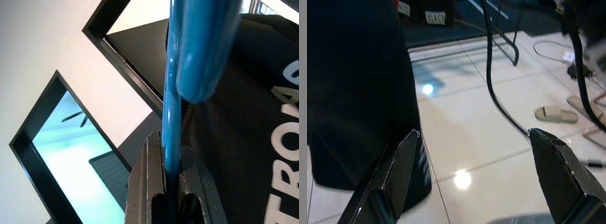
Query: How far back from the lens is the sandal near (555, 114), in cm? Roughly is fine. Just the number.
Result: 92
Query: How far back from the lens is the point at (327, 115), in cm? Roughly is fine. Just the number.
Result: 9
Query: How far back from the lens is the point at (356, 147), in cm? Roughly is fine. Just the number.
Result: 10
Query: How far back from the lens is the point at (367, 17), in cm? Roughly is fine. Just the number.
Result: 7
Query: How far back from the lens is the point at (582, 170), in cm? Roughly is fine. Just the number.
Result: 7
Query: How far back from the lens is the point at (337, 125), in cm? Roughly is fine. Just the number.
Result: 9
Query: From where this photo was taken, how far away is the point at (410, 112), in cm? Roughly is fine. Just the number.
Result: 10
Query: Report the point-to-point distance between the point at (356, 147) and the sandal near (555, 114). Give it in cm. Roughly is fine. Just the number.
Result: 98
